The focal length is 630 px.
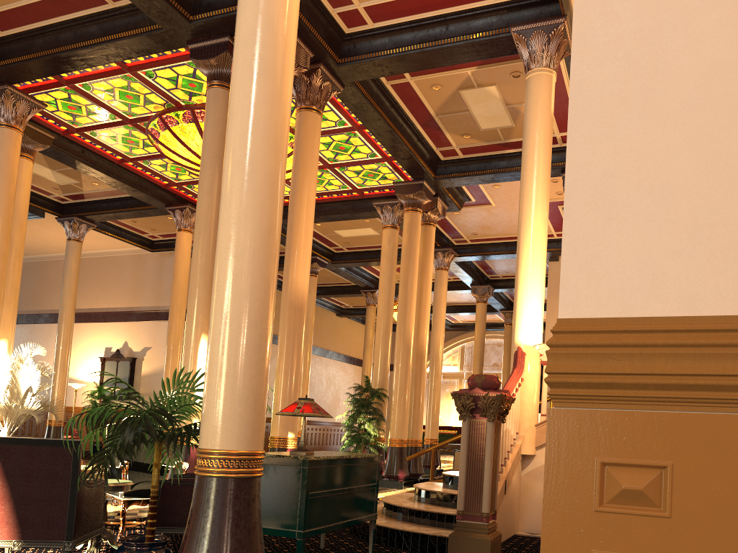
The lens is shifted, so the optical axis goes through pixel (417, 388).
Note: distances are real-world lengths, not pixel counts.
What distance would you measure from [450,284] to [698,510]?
2023cm

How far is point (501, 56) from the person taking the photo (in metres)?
7.99

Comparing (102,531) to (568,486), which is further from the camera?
(102,531)

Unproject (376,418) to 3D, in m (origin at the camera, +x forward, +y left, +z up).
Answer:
(12.95, 0.85, -0.63)

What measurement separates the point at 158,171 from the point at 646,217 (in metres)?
13.7

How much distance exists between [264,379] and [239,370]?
0.16 metres

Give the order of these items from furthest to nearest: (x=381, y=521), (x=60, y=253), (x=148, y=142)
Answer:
(x=60, y=253), (x=148, y=142), (x=381, y=521)

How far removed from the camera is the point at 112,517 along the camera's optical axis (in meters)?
6.67

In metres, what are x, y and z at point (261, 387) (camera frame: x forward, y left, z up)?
(3.47, 0.87, 0.00)

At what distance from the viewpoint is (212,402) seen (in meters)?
3.38

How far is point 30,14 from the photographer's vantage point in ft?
26.6

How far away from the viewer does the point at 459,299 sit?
78.8 ft

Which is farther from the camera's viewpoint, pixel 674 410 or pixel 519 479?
pixel 519 479

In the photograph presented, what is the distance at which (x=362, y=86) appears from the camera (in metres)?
8.99

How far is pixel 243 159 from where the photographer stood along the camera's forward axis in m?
3.46

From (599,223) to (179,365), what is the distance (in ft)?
45.7

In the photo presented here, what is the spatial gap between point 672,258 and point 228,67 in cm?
826

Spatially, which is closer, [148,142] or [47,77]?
[47,77]

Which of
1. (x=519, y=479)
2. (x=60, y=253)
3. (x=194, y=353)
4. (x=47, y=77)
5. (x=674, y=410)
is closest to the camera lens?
(x=674, y=410)

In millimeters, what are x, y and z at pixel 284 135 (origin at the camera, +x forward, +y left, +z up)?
(3594, 789, 1449)

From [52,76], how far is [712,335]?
11205mm

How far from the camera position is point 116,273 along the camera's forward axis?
19.6m

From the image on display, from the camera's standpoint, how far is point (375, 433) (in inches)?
476
